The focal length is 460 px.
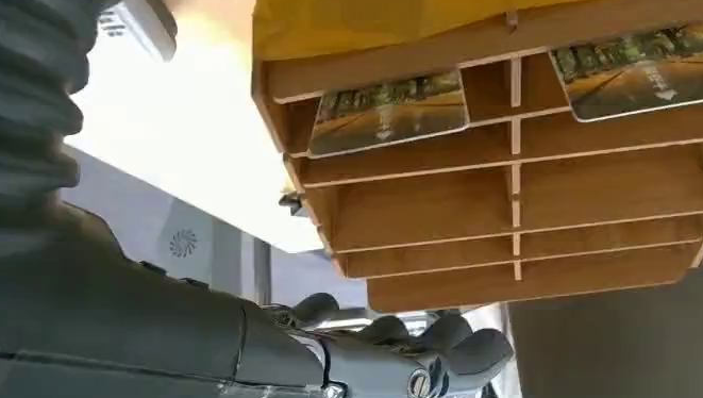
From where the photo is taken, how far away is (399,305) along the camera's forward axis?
11.22 inches

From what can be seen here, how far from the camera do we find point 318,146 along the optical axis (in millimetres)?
154

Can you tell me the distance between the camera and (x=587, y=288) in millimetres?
252

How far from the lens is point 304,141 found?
0.205 meters

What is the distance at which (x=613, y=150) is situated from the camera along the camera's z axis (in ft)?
0.604
